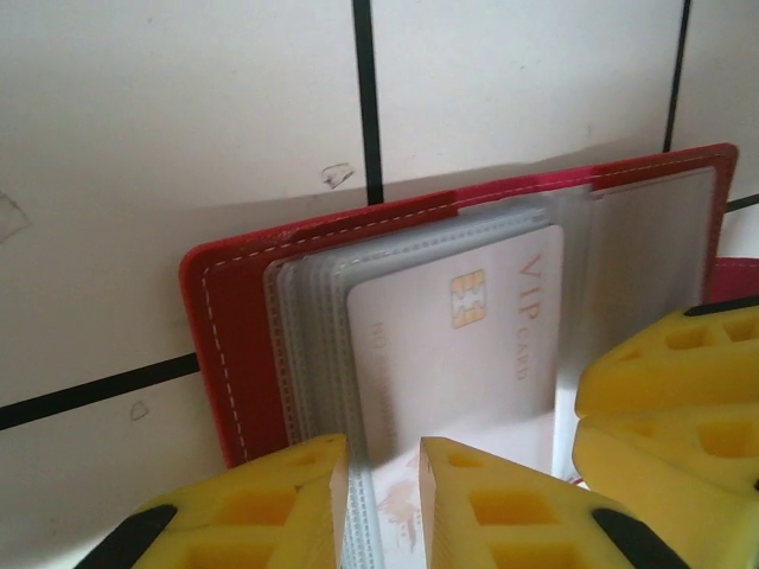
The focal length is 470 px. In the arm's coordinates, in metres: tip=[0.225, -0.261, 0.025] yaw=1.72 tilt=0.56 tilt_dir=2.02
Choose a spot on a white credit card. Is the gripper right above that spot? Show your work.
White credit card: pixel (454, 334)
Spot straight below the gripper: (376, 449)
Error right in the picture ≈ 0.018 m
Error up in the picture ≈ 0.023 m
Picture right, in the arm's axes = (cos(yaw), sin(yaw)) = (cos(1.72), sin(1.72)) = (-0.149, 0.989)
Picture up, in the arm's axes = (-sin(yaw), cos(yaw)) = (-0.989, -0.149)
Move = error right * picture right + error up * picture up = 0.018 * (-0.149, 0.989) + 0.023 * (-0.989, -0.149) = (-0.025, 0.014) m
New position = tip + move = (0.225, -0.261) + (-0.025, 0.014) = (0.200, -0.247) m
Length of the move = sqrt((-0.025)^2 + 0.014^2) = 0.029 m
Lined up (within 0.02 m)? 0.029 >= 0.02, so no
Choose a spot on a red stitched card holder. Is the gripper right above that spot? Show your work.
Red stitched card holder: pixel (638, 218)
Spot straight below the gripper: (376, 449)
Error right in the picture ≈ 0.084 m
Error up in the picture ≈ 0.041 m
Picture right, in the arm's axes = (cos(yaw), sin(yaw)) = (cos(1.72), sin(1.72)) = (-0.149, 0.989)
Picture up, in the arm's axes = (-sin(yaw), cos(yaw)) = (-0.989, -0.149)
Move = error right * picture right + error up * picture up = 0.084 * (-0.149, 0.989) + 0.041 * (-0.989, -0.149) = (-0.053, 0.077) m
New position = tip + move = (0.225, -0.261) + (-0.053, 0.077) = (0.172, -0.184) m
Length of the move = sqrt((-0.053)^2 + 0.077^2) = 0.093 m
Lined up (within 0.02 m)? 0.093 >= 0.02, so no
